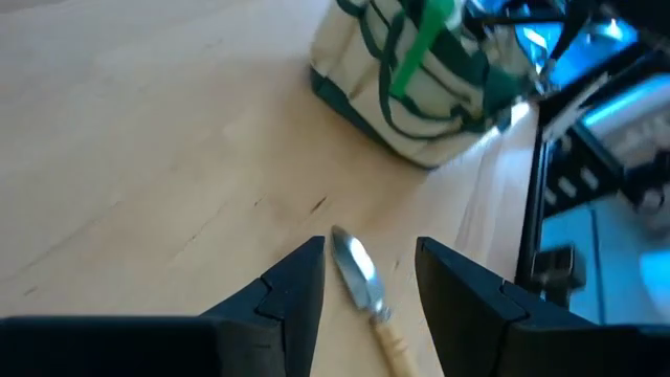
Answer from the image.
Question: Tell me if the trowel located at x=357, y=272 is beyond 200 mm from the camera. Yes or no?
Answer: Yes

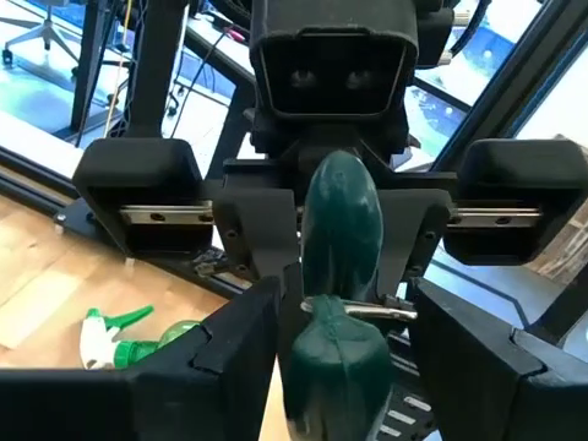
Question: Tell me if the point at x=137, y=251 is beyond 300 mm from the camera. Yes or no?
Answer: No

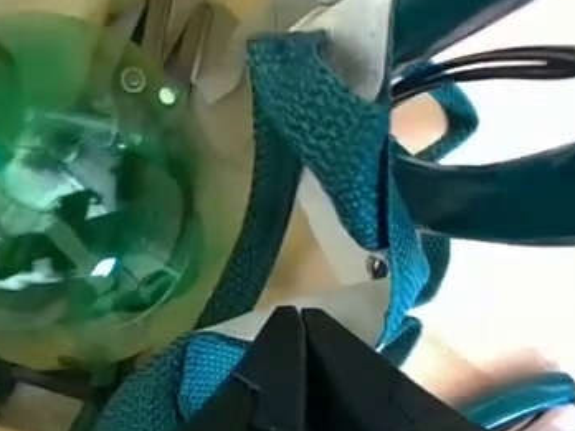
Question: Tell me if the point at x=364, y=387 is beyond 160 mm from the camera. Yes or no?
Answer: No

